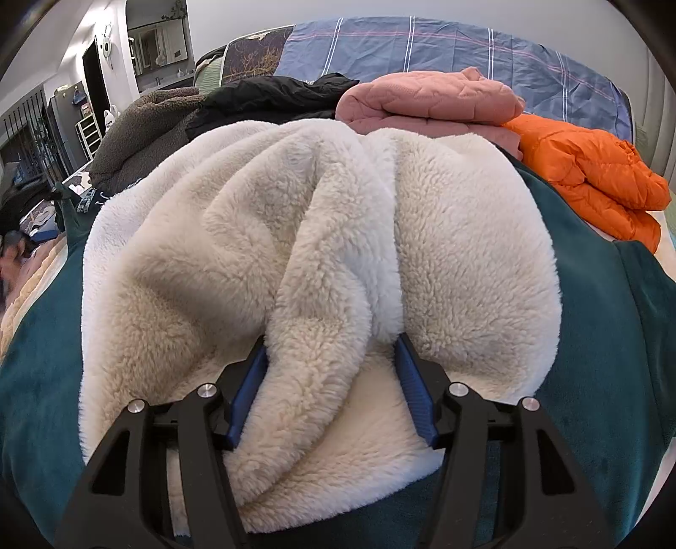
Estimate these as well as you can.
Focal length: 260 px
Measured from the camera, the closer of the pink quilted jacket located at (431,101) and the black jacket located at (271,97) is the pink quilted jacket.
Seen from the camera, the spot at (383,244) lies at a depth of 10 centimetres.
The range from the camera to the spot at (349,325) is 9 centimetres.
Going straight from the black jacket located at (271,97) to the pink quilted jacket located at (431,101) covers 20 centimetres.
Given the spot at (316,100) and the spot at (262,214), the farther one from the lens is the spot at (316,100).
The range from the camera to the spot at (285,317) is 9 centimetres.
